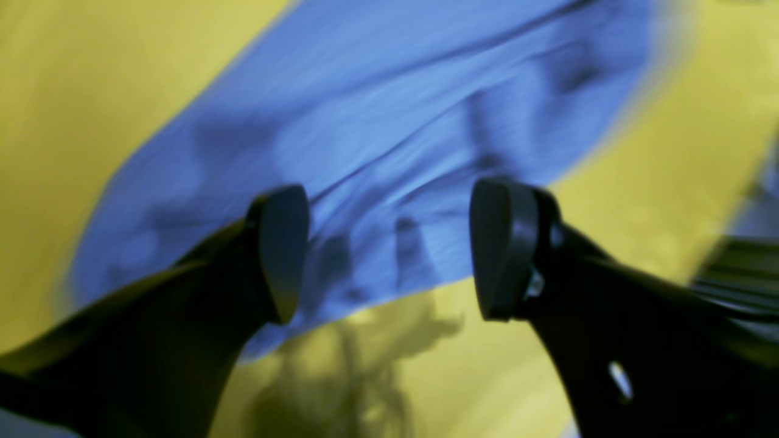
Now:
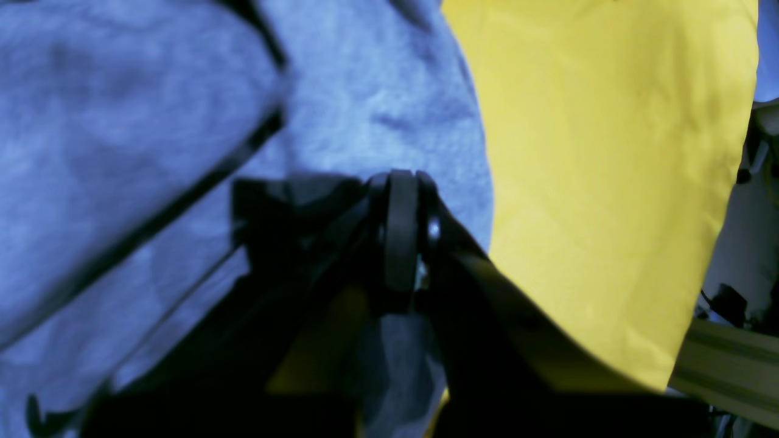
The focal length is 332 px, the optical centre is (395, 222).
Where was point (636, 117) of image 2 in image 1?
[722, 63]
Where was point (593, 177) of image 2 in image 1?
[687, 89]
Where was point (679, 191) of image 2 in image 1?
[743, 117]
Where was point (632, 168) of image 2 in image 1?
[713, 92]
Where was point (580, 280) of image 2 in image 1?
[666, 143]
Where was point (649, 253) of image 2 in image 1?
[714, 146]
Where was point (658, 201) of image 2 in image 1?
[727, 118]
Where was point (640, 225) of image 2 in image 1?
[711, 128]
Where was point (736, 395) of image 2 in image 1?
[759, 271]
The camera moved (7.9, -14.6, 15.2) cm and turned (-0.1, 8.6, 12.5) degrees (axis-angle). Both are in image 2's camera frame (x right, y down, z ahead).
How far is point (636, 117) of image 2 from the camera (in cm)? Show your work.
Match in image 1: (722, 63)
Lens distortion: too large to triangulate
Depth by eye ≈ 19.0 cm
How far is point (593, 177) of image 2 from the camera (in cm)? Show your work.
Match in image 1: (687, 89)
Lens distortion: small
Corrected for the turn = (687, 89) rotated by (0.1, -8.6, -12.5) degrees = (578, 53)
Disparity in y = 53 - 177 = -124 px
Pixels from centre = 53 - 222 = -169 px
Depth = (focal length * move down - pixels from centre * move ahead) / disparity = (332 * (-14.6) - (-169) * 15.2) / (-124) = (-4847.2 - (-2568.8)) / (-124) = -2278.4 / (-124) = 18.4 cm
